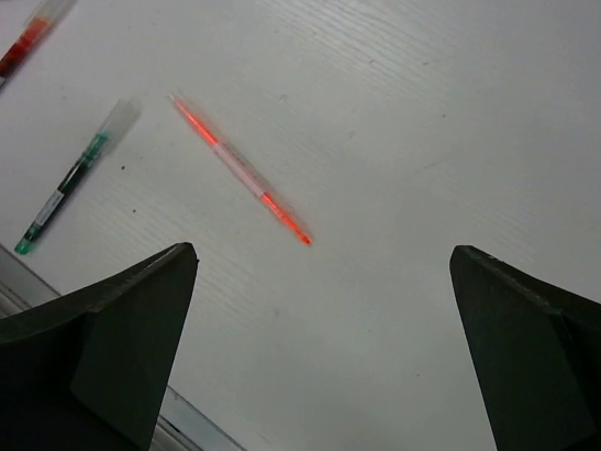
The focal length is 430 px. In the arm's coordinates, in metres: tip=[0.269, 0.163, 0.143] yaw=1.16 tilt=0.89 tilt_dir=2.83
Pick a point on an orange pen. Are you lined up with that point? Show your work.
Orange pen: at (181, 103)
Spot straight below the gripper: (351, 229)
Error right in the picture ≈ -0.120 m
Error up in the picture ≈ 0.090 m
Picture right, in the arm's axes = (cos(yaw), sin(yaw)) = (cos(1.16), sin(1.16)) = (0.399, 0.917)
Picture up, in the arm's axes = (-sin(yaw), cos(yaw)) = (-0.917, 0.399)
Move = error right × picture right + error up × picture up = -0.120 × (0.399, 0.917) + 0.090 × (-0.917, 0.399) = (-0.130, -0.074) m
New position = tip + move = (0.269, 0.163) + (-0.130, -0.074) = (0.139, 0.089) m
Distance to move = √((-0.130)² + (-0.074)²) = 0.150 m
Lined up (within 0.02 m)? 0.150 ≥ 0.02, so no
